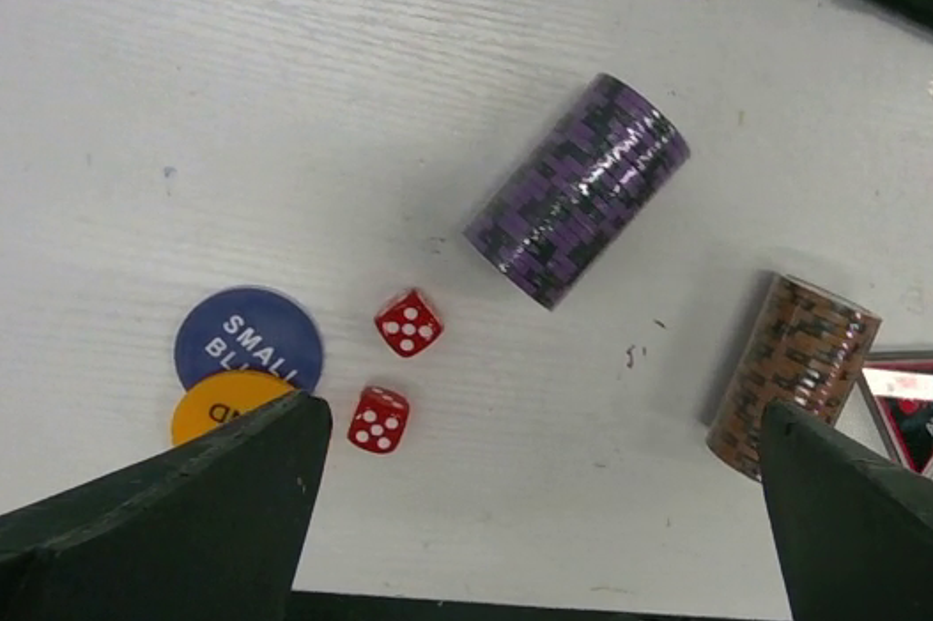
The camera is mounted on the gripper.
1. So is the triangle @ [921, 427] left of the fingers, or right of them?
right
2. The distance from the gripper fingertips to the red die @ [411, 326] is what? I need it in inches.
4.5 in
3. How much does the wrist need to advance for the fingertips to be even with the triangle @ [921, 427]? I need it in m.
0.082 m
